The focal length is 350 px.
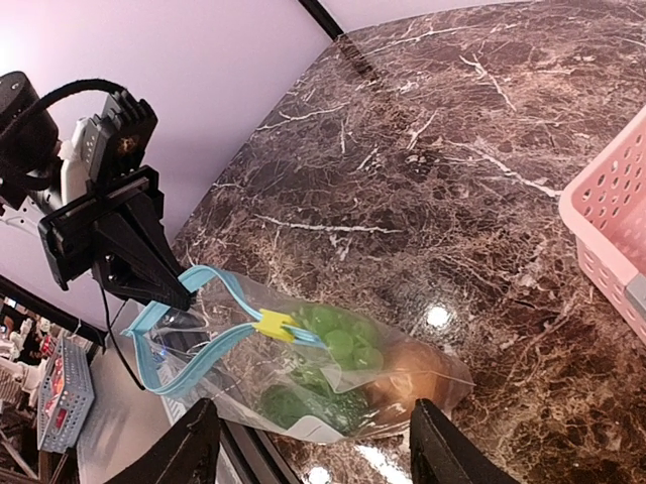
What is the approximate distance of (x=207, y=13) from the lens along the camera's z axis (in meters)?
0.662

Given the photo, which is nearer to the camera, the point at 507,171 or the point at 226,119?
the point at 507,171

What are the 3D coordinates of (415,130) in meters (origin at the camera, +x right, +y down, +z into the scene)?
(0.126, -0.139, 0.401)

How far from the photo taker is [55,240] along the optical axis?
0.177 m

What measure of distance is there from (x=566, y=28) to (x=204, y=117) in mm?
726

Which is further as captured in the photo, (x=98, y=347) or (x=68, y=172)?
(x=98, y=347)

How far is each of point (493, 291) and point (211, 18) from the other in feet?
2.640

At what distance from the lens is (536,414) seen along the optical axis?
6.85 inches

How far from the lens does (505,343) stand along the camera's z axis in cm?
21.5

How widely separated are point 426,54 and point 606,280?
0.454 metres

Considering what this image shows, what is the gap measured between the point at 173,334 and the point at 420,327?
190mm

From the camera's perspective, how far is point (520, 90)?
1.043 feet

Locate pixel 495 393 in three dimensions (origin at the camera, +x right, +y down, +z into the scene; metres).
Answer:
(0.125, 0.104, 0.201)

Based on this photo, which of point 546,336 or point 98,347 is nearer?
point 546,336

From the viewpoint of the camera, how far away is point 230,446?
0.320 metres

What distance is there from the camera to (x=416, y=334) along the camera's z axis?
267mm

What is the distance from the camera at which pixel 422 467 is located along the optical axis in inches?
3.19
